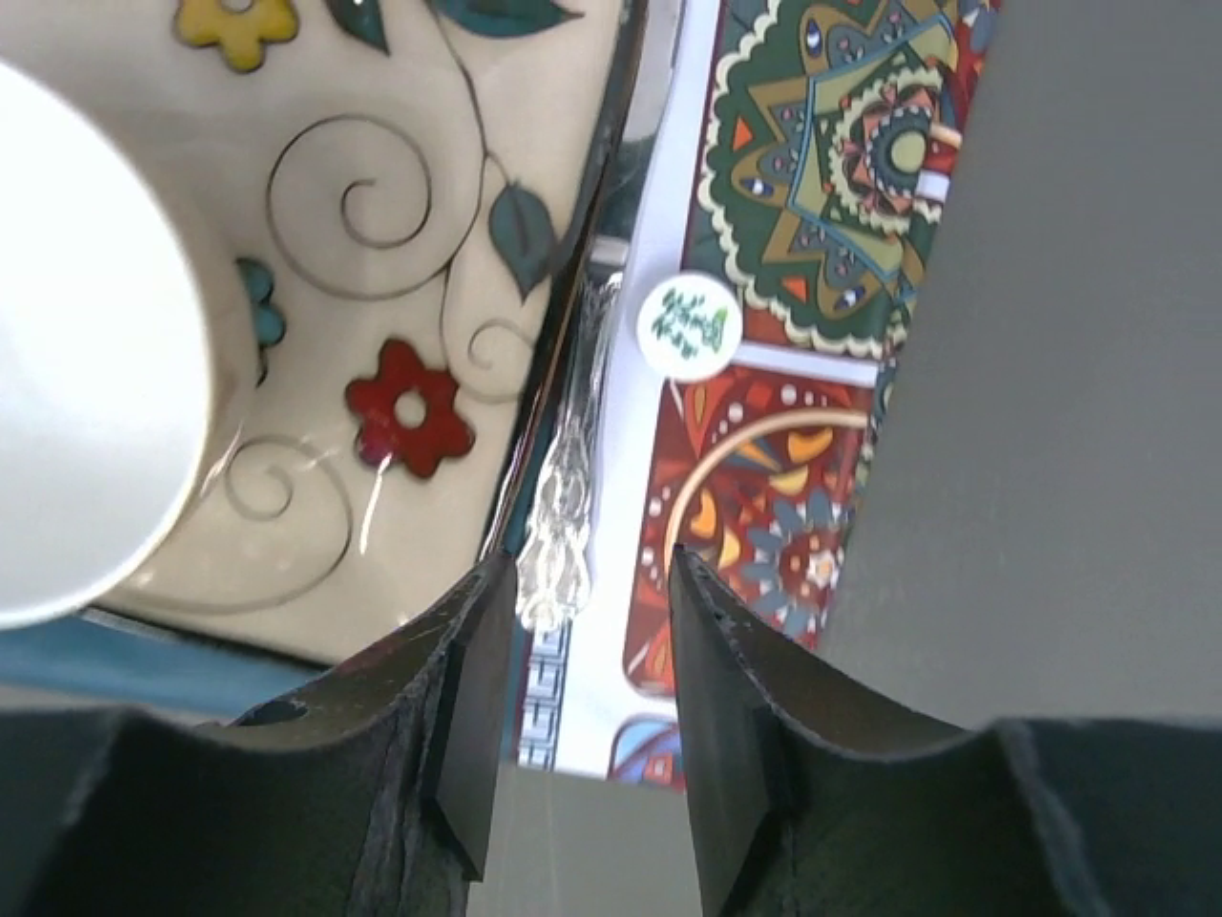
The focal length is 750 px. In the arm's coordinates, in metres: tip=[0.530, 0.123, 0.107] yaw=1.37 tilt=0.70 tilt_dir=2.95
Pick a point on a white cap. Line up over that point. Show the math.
White cap: pixel (690, 323)
Going straight down, the gripper lands at: (597, 488)
Error right in the picture ≈ 0.025 m
Error up in the picture ≈ 0.049 m
Picture right, in the arm's axes = (cos(yaw), sin(yaw)) = (cos(1.37), sin(1.37)) = (0.199, 0.980)
Picture up, in the arm's axes = (-sin(yaw), cos(yaw)) = (-0.980, 0.199)
Move = error right × picture right + error up × picture up = 0.025 × (0.199, 0.980) + 0.049 × (-0.980, 0.199) = (-0.043, 0.034) m
Target = tip + move = (0.530, 0.123) + (-0.043, 0.034) = (0.487, 0.157) m
Distance to move = √((-0.043)² + 0.034²) = 0.055 m
Lined up before the move (within 0.02 m)? 0.055 ≥ 0.02, so no
